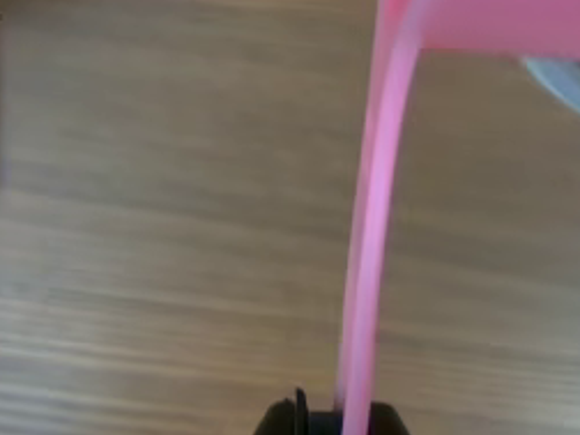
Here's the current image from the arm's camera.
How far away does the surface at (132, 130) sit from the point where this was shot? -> Depth: 28.5 centimeters.
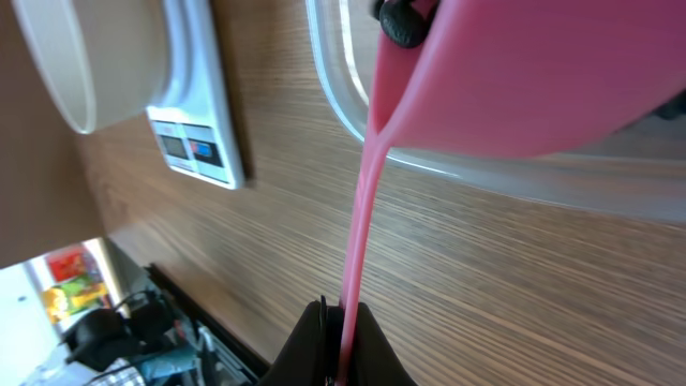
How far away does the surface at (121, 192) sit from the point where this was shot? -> Depth: 69.7 centimeters.
